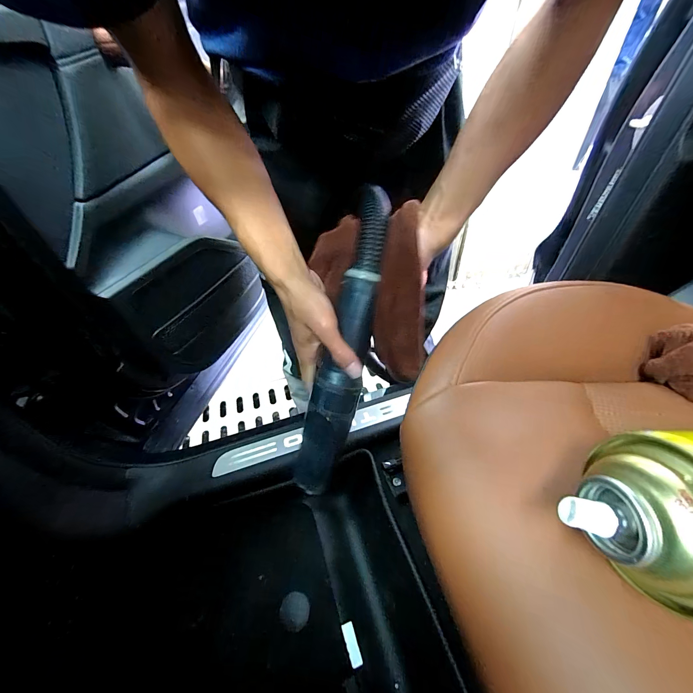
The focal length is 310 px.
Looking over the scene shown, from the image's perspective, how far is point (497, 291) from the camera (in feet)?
6.055

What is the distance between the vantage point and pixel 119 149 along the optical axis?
40.3 cm

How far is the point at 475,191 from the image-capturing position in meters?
0.330

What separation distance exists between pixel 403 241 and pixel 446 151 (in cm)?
23.5

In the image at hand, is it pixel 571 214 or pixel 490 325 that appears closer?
pixel 490 325

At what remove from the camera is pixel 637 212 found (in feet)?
1.369

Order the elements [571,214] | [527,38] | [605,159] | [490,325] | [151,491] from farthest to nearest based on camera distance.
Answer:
[571,214], [605,159], [151,491], [527,38], [490,325]

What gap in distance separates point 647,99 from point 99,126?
0.732m

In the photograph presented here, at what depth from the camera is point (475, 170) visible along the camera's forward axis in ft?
1.059

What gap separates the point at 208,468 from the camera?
0.488 m

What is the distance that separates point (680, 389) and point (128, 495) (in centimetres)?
63.9

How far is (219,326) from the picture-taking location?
1.908ft

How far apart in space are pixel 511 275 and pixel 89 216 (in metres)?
1.915

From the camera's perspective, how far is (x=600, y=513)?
12.3 centimetres

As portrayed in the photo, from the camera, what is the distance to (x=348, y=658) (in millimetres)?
371

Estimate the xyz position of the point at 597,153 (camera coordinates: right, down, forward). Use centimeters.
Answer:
(44.1, -34.0, 53.7)

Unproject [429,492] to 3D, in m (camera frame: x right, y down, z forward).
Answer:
(0.057, 0.101, 0.212)

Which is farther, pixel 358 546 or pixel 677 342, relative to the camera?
pixel 358 546

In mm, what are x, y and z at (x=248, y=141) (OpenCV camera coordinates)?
(-105, -220, 328)

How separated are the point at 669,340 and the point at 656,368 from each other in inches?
1.04

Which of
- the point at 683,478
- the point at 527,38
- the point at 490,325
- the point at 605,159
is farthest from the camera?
the point at 605,159

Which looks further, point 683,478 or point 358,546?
point 358,546

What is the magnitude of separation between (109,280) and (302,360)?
279mm
